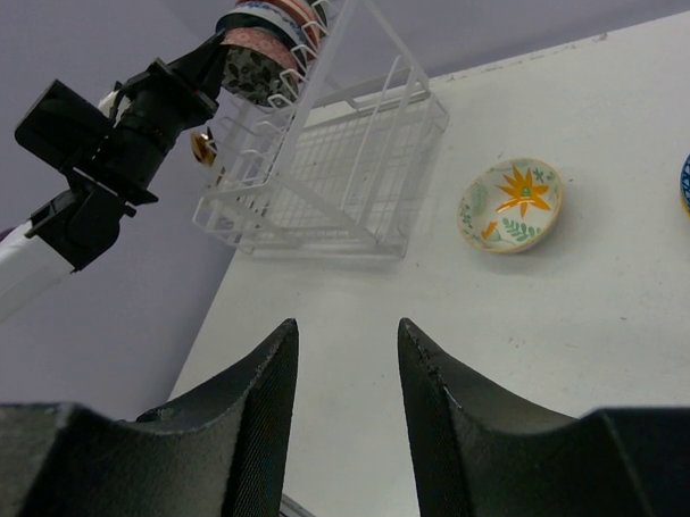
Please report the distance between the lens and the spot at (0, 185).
70.9 cm, roughly.

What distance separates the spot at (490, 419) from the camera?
About 6.6 cm.

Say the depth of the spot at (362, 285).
66.5 cm.

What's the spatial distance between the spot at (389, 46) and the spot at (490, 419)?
About 79.6 cm, straight-line.

